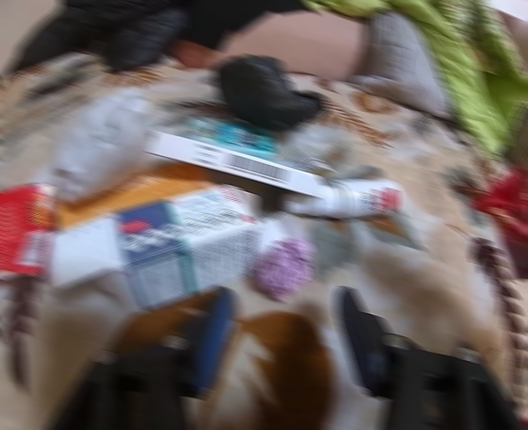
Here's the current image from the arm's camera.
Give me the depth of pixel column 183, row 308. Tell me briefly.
Maybe 12.0 cm.
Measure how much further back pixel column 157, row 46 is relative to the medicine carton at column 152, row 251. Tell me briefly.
About 26.4 cm.
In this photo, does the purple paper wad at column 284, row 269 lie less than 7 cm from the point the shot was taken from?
No.
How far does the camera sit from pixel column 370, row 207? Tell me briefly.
Looks like 18.0 cm.
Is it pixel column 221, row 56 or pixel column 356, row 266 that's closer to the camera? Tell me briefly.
Pixel column 356, row 266, by the look of it.
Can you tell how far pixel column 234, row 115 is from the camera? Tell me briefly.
Maybe 21.6 cm.
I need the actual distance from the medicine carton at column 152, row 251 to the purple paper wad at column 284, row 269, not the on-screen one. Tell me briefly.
Just about 6.6 cm.
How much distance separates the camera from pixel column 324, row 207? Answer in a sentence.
It's 17.4 cm away.
